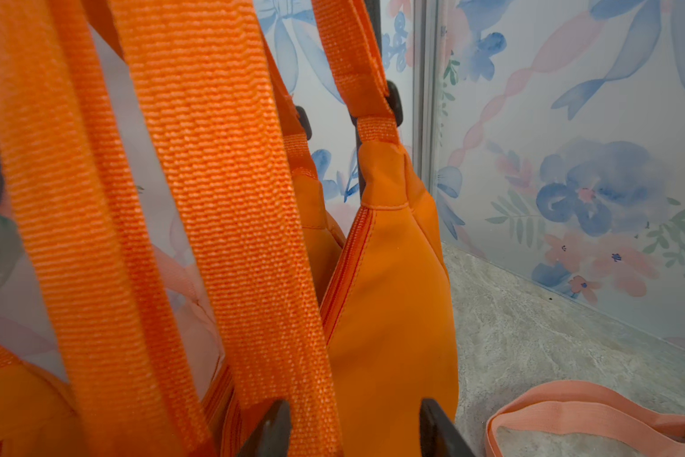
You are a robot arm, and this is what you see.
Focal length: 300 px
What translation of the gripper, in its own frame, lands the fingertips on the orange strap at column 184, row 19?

3.8 centimetres to the left, then 9.9 centimetres up, then 1.7 centimetres forward

